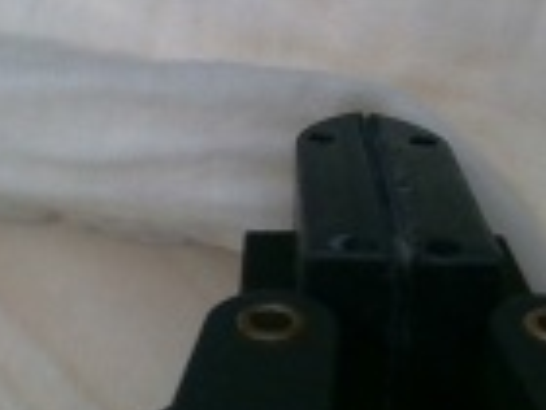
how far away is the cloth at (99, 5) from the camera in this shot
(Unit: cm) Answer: 11.5 cm.
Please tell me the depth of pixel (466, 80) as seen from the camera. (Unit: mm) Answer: 106 mm.
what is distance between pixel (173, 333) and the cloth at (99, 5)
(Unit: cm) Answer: 4.6 cm.
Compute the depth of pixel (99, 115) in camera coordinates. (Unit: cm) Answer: 10.3 cm.
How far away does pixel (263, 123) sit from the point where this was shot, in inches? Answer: 4.0 in.
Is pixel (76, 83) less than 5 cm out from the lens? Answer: No.
